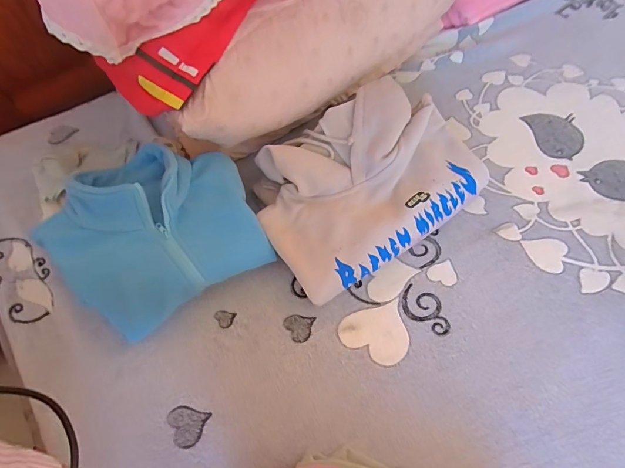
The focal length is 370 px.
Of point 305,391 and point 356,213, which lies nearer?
point 305,391

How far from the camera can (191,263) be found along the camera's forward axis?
1.789 feet

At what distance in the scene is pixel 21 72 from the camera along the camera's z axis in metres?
0.776

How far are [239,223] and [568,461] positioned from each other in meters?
0.532

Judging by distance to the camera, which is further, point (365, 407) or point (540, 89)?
point (540, 89)

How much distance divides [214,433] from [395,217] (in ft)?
1.308

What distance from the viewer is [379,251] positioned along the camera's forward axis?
0.560 meters

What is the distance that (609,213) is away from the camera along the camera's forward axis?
61.7cm

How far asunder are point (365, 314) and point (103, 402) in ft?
1.268

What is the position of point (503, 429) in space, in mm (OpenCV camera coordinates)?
(250, 256, 486)

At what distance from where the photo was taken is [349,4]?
1.995 ft

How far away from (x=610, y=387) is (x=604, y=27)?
2.541ft

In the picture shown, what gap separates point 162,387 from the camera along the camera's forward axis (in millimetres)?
523

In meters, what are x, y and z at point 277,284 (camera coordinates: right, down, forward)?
(-0.056, 0.081, 0.594)

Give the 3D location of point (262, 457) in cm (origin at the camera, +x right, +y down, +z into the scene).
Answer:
(-6.4, 29.0, 48.2)

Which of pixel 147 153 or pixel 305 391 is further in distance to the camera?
pixel 147 153

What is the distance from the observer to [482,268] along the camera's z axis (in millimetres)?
591

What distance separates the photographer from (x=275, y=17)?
0.579m

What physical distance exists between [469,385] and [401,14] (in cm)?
60.3

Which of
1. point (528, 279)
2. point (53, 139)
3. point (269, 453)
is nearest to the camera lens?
point (269, 453)

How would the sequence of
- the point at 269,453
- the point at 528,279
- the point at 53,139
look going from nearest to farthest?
the point at 269,453, the point at 528,279, the point at 53,139

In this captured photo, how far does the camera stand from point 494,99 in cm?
74.8

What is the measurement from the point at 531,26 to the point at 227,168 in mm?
771
